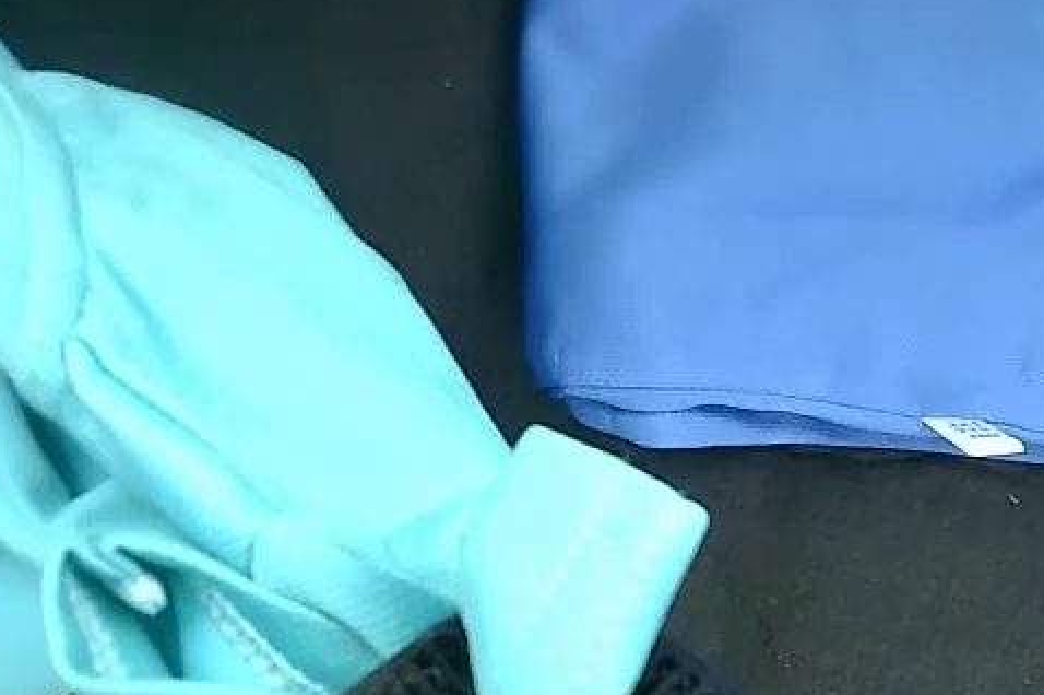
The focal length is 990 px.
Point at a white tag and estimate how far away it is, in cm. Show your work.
Position in the image: (979, 440)
Opposite edges: (934, 432), (1022, 445)
Apparent size = sqrt((1022 - 934)^2 + (445 - 432)^2) = 89 px
True size ≈ 2.2 cm
Distance = focal length * true size / apparent size = 990 * 2.2 / 89 = 24.5 cm
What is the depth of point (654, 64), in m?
0.22
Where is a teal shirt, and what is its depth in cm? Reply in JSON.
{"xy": [105, 298], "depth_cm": 12.4}
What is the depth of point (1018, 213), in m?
0.23
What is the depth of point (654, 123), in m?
0.22
